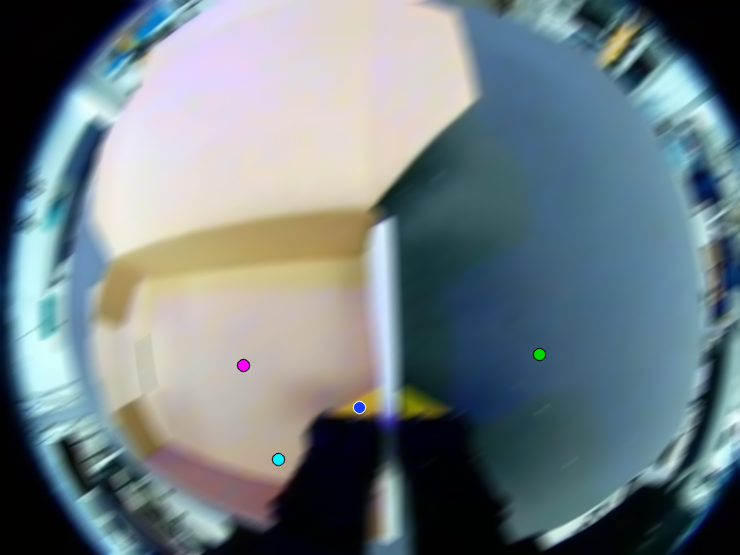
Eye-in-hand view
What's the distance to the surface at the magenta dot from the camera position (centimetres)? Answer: Around 11.1 centimeters.
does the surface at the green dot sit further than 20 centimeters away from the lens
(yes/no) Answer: No.
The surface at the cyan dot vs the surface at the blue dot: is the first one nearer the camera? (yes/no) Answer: No.
